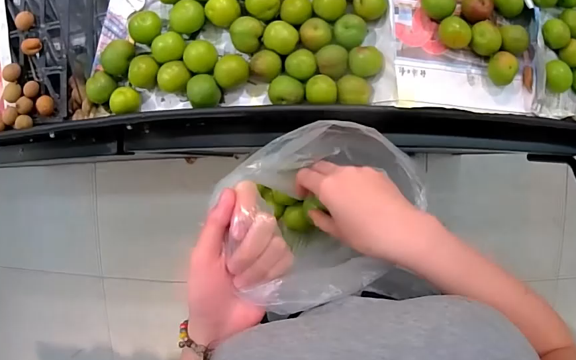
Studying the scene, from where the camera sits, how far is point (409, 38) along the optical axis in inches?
15.99

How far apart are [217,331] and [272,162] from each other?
137 mm

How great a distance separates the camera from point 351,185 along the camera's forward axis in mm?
351

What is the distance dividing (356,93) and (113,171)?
129.0 cm

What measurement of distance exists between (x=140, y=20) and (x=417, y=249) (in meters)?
0.368

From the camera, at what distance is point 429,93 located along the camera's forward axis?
16.04 inches

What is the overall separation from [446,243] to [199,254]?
0.198 m

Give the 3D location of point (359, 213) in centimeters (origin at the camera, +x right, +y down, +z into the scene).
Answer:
(6.1, 2.8, 34.0)

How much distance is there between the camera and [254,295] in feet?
0.925

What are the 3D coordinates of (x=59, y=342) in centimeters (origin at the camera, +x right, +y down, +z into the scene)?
(-103.7, 71.7, 152.9)

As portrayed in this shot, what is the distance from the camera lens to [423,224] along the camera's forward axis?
1.070ft

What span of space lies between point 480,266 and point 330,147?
182 mm

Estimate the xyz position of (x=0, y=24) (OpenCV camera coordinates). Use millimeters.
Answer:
(-398, -226, 435)

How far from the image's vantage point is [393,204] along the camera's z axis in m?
0.337

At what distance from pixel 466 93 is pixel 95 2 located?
1.469ft

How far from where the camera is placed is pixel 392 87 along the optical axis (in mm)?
411

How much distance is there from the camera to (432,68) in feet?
1.345

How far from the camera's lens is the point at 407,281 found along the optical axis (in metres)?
0.400
